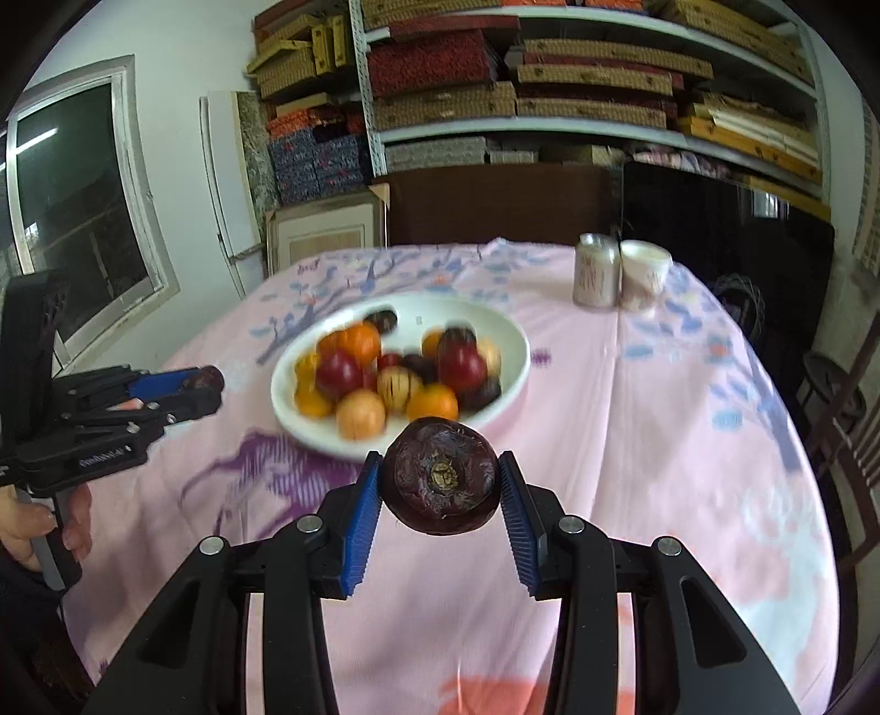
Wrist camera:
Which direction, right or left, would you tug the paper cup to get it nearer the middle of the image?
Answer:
left
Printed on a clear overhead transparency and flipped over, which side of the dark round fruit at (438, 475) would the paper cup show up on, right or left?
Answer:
left
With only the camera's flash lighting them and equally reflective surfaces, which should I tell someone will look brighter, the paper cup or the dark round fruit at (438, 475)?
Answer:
the dark round fruit
